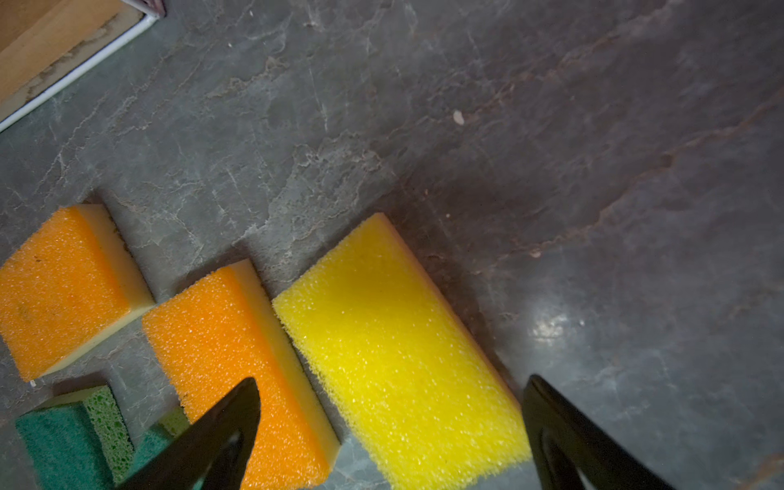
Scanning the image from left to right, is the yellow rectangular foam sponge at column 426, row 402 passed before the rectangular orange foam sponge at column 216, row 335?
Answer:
no
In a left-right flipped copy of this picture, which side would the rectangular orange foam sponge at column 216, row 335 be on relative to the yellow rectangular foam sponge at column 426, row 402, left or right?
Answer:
right
